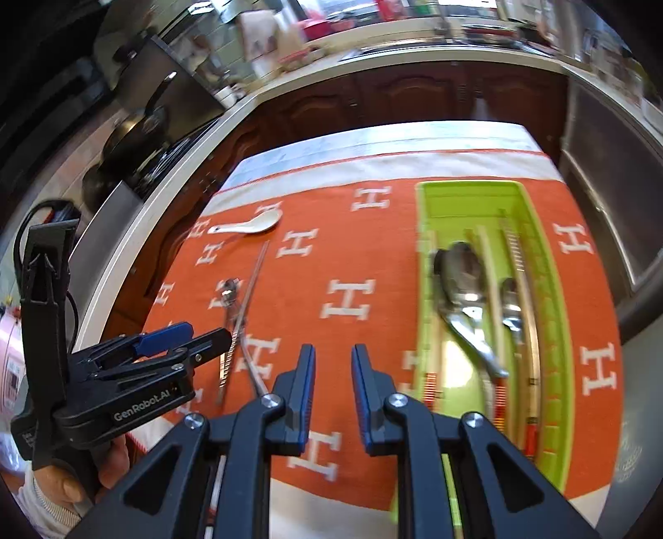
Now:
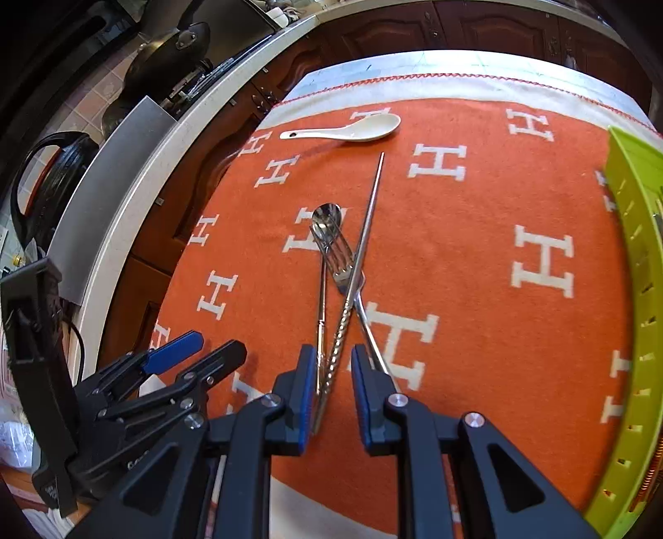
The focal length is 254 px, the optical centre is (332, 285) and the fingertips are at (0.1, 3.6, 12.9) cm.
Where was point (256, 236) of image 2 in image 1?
[195, 298]
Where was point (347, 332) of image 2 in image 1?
[233, 354]
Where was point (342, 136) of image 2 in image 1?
[246, 229]
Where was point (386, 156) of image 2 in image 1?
[268, 243]
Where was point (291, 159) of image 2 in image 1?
[218, 245]
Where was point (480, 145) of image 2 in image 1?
[328, 225]
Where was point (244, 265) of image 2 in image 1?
[187, 316]
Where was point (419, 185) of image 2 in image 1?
[281, 262]
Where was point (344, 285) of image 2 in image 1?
[234, 324]
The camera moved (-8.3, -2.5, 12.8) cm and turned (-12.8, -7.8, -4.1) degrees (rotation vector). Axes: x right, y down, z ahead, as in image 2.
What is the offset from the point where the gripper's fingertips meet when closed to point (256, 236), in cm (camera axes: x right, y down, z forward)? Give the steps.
Match in image 1: (195, 298)
Lens distortion: too large to triangulate
Depth ~ 23.3 cm
Right of the camera ~ -7.3 cm
Down from the camera ~ -4.7 cm
Offset = (right, down, depth) - fingertips = (-7.3, -4.7, 23.3) - (0.1, 3.6, 12.9) = (-7.4, -8.3, 10.4) cm
Between the fingers? no
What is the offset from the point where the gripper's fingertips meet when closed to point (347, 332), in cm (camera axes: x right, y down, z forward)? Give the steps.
Match in image 1: (233, 354)
Lens distortion: too large to triangulate
Depth ~ 16.0 cm
Right of the camera = (x - centre x) * depth / focal length = (347 - 332) * 16.0 / 254 = 0.9 cm
Down from the camera = (y - centre y) * depth / focal length = (332 - 285) * 16.0 / 254 = 3.0 cm
Offset = (right, down, depth) - fingertips = (0.9, 3.0, 16.0) - (0.1, 3.6, 12.9) = (0.8, -0.6, 3.1) cm
Between the fingers? no
